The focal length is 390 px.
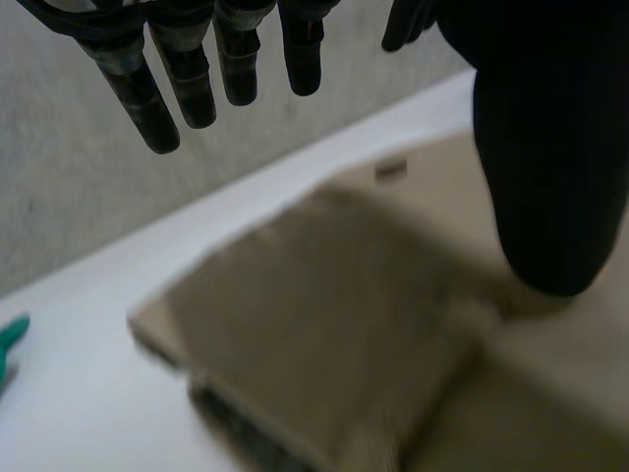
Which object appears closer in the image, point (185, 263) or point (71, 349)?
point (71, 349)

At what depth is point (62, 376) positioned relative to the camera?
30.6 centimetres

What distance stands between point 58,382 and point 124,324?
6.7 centimetres

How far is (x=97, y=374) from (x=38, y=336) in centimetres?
16.5

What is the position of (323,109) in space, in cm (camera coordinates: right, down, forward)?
(1.5, -23.7, 70.3)

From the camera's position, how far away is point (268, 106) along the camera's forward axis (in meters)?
0.66

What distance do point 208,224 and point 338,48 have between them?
0.40 metres

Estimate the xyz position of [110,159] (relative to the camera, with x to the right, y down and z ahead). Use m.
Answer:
(-0.305, -0.118, 0.570)

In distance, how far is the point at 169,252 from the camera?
1.642 ft

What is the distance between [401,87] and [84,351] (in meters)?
0.70

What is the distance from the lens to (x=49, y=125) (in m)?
0.53

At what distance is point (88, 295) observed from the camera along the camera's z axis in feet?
1.52

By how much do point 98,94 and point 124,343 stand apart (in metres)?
0.40

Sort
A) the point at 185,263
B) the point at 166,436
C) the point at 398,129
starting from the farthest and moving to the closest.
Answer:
the point at 398,129 → the point at 185,263 → the point at 166,436

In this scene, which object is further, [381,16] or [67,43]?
[381,16]

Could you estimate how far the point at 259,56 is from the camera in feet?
2.07

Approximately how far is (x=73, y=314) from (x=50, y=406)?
0.570 ft

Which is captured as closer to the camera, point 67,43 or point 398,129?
point 67,43

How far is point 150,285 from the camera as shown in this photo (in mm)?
415

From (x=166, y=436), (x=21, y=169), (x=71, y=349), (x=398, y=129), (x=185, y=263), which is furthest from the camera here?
(x=398, y=129)

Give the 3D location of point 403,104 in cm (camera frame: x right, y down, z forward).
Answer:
(17.7, -27.2, 77.7)

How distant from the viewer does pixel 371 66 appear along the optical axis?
72.5cm

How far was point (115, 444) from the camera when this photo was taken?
21.7 cm
